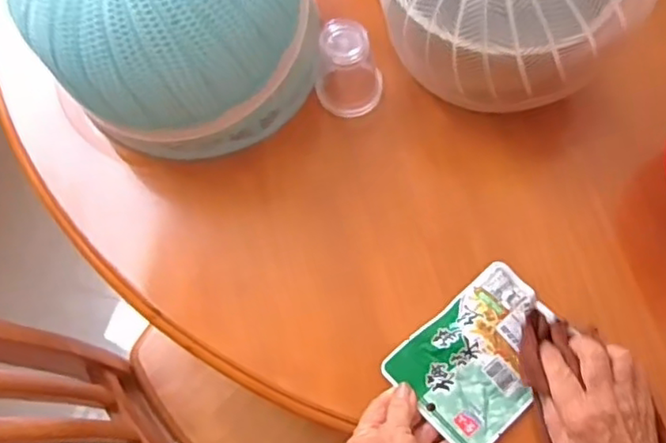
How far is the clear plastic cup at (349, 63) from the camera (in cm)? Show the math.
Opposite edges: (349, 20), (349, 119)
Physical size ≈ 9.6 cm
Size in pixels = 119 − 20 = 99 px
Focal length ≈ 630 px
Depth = focal length × physical size ÷ size in pixels = 630 × 9.6 ÷ 99 = 61.1 cm
